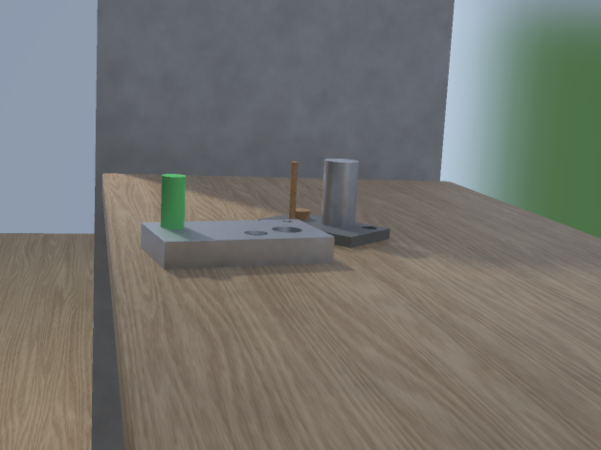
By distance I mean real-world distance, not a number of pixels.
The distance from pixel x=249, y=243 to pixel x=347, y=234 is 15 cm.
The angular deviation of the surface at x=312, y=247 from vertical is 0°.
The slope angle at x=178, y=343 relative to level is 0°.
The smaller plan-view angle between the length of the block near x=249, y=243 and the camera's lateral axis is 23°.
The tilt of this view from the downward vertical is 80°.
